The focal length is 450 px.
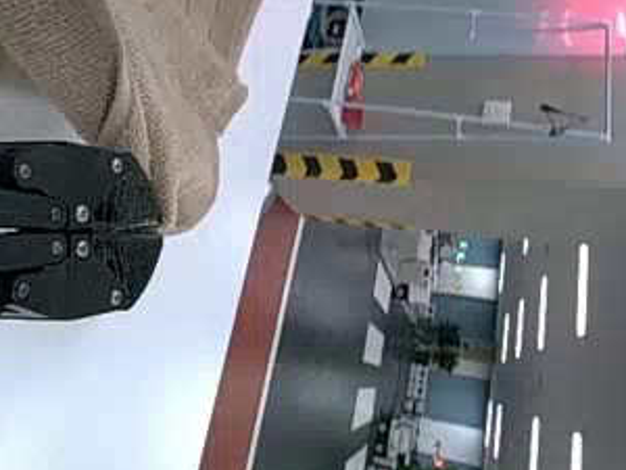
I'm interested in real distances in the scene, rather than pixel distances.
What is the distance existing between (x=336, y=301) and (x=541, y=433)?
16.149 ft

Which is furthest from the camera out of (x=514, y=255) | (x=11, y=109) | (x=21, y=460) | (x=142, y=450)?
(x=514, y=255)

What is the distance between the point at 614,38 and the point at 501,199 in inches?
36.68

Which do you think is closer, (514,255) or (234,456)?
(234,456)

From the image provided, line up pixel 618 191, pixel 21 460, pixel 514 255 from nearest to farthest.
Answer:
pixel 21 460 < pixel 618 191 < pixel 514 255

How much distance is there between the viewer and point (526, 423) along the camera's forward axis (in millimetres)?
8198

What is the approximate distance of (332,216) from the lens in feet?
9.536

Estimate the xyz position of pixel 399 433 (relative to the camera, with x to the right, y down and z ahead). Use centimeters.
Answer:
(165.8, 380.5, 872.5)

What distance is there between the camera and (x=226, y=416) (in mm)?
2543

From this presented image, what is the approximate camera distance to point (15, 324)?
26.2 centimetres

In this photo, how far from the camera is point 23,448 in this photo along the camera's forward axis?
276 millimetres

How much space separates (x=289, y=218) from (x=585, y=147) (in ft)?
5.769

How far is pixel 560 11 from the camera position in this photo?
221.4 centimetres

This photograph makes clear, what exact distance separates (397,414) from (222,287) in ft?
42.794

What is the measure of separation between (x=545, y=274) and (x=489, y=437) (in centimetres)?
631.2

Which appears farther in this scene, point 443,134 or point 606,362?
point 606,362

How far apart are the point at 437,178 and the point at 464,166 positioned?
5.23 inches

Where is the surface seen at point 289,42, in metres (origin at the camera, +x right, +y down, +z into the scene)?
(-0.032, -0.253, 0.591)

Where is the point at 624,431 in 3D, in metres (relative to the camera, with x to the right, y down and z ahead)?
(2.828, 1.780, 4.098)

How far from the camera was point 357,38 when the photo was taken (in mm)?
2238

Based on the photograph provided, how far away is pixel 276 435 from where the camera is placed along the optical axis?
3.325 m

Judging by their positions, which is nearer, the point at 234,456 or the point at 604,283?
the point at 234,456

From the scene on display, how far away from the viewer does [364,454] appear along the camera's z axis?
7.432 meters
